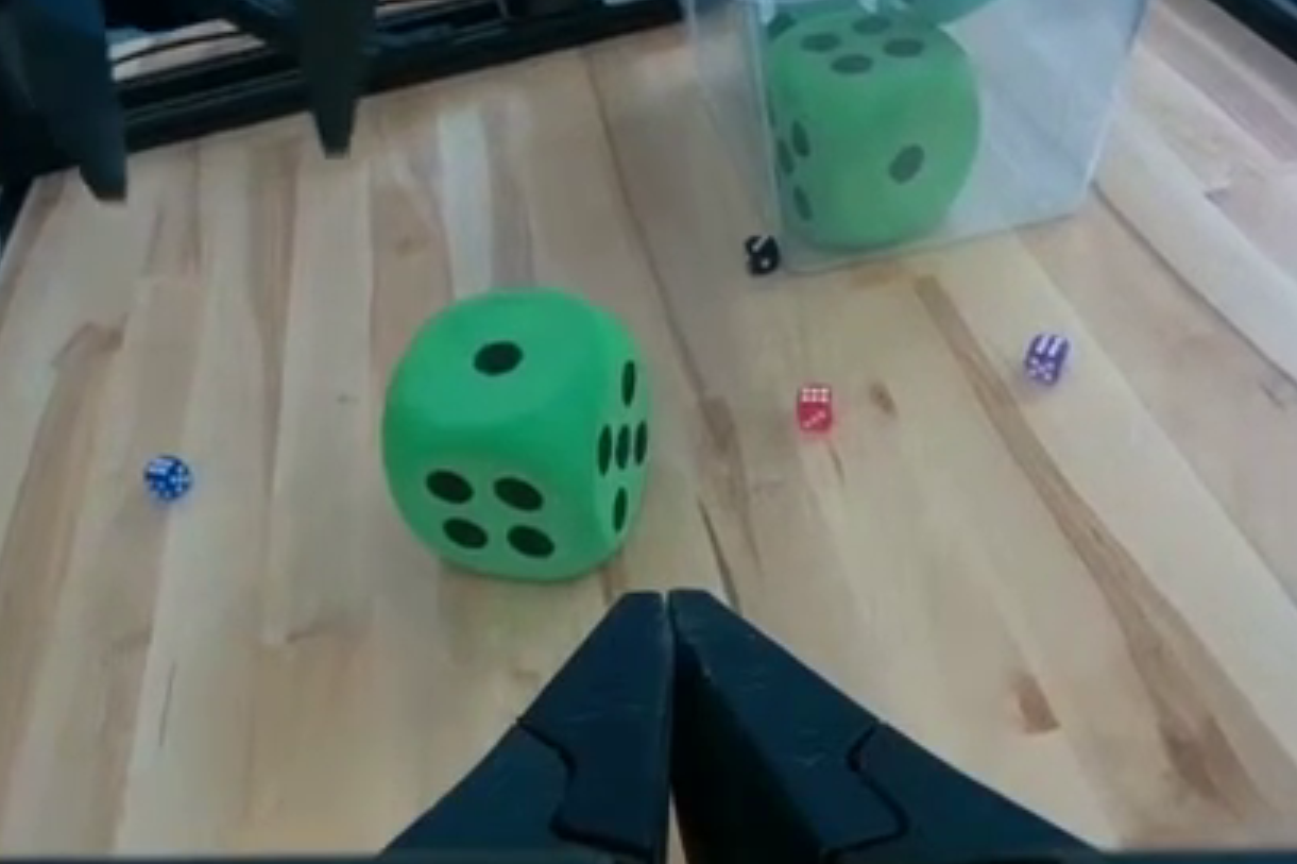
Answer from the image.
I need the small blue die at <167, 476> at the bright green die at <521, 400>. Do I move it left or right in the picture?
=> Right.
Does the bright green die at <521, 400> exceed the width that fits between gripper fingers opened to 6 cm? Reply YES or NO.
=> YES.
